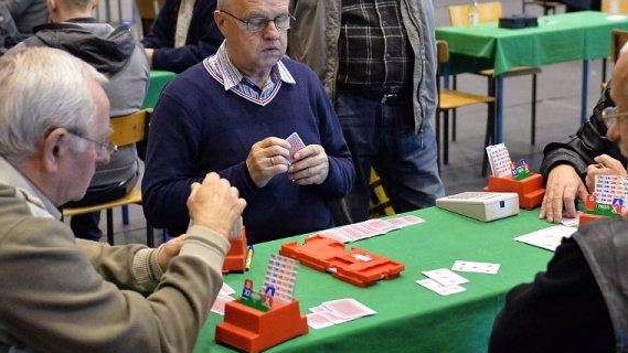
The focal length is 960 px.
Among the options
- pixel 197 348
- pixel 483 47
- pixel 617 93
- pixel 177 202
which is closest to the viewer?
pixel 617 93

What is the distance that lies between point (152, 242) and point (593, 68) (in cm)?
571

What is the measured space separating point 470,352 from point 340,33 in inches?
65.0

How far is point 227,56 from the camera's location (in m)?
2.56

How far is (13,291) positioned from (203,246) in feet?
1.24

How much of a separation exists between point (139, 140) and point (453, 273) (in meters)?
2.03

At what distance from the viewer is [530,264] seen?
6.77 feet

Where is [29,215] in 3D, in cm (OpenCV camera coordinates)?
(-44, 6, 147)

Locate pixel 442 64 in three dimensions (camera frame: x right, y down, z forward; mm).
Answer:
(763, -668, 5690)

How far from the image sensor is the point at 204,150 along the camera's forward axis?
8.36ft

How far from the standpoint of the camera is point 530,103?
7373mm

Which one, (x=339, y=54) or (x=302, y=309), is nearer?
(x=302, y=309)

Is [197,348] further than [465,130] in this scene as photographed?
No

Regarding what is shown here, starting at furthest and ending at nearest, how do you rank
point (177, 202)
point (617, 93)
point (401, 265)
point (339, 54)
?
point (339, 54), point (177, 202), point (401, 265), point (617, 93)

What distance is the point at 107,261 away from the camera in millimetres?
1946

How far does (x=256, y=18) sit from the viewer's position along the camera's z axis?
2.49 metres

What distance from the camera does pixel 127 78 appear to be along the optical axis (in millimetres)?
3866

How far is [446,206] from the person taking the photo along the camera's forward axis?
248 centimetres

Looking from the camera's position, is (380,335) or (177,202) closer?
(380,335)

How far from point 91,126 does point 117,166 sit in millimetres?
2257

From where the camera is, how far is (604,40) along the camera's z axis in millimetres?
6289

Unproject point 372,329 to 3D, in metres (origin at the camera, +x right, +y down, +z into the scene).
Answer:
(0.11, 0.28, 1.77)

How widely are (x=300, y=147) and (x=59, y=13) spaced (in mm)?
1820
